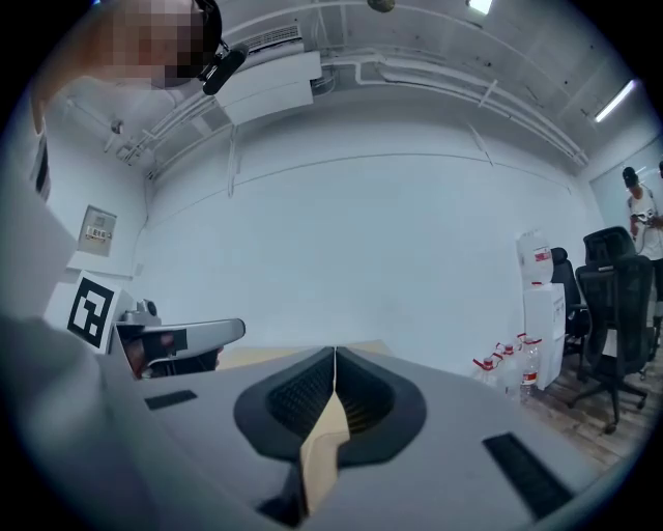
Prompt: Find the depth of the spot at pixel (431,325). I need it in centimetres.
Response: around 89.6 cm

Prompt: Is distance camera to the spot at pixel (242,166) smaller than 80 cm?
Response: no

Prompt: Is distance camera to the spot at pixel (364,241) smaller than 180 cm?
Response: yes

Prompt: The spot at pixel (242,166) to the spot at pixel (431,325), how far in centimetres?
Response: around 207.8 cm

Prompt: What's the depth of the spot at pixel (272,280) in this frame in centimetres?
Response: around 104.1 cm

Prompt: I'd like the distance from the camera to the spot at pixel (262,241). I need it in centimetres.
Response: around 109.3 cm

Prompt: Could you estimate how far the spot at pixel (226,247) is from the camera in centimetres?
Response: around 112.4 cm

